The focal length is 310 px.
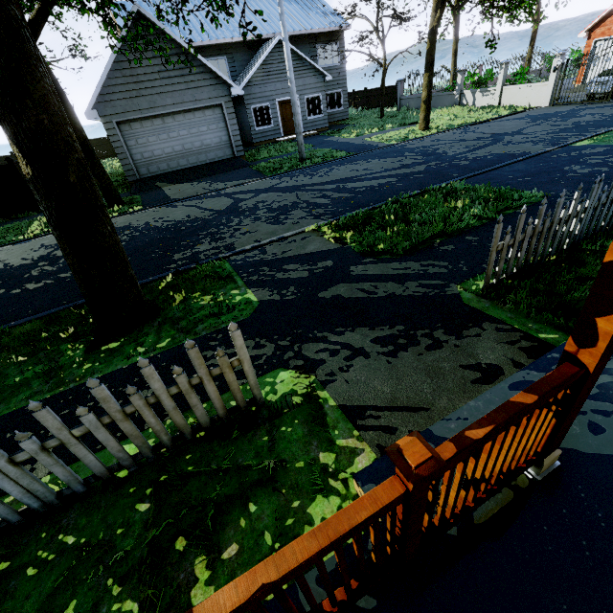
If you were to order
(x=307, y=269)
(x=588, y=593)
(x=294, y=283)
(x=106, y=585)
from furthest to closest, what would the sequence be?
(x=307, y=269)
(x=294, y=283)
(x=106, y=585)
(x=588, y=593)

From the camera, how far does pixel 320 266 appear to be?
5.69m

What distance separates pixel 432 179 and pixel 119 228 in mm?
10305

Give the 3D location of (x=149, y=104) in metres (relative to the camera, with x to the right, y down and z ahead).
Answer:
(-7.18, -9.25, 14.05)

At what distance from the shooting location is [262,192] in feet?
37.1

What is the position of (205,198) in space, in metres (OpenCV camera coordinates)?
(-3.93, -4.19, 11.93)

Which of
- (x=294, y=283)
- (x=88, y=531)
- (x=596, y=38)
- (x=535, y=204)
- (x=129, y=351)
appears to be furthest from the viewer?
(x=596, y=38)

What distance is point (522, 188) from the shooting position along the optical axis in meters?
7.50

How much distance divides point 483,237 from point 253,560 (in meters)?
5.91

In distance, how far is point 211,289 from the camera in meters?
5.65

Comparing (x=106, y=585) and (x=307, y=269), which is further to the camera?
(x=307, y=269)

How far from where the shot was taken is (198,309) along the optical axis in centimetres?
510

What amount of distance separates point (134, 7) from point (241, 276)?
14.2m

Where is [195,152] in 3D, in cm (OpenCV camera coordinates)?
(-572, -794, 1584)

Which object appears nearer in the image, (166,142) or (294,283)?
(294,283)

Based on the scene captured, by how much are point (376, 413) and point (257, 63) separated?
23400 millimetres

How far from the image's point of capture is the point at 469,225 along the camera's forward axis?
6.06 metres

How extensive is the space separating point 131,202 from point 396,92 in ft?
87.6

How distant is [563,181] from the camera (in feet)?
24.3

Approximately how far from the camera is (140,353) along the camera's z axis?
14.0 ft

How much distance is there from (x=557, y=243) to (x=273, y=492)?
5548 millimetres

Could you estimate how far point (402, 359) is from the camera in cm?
344
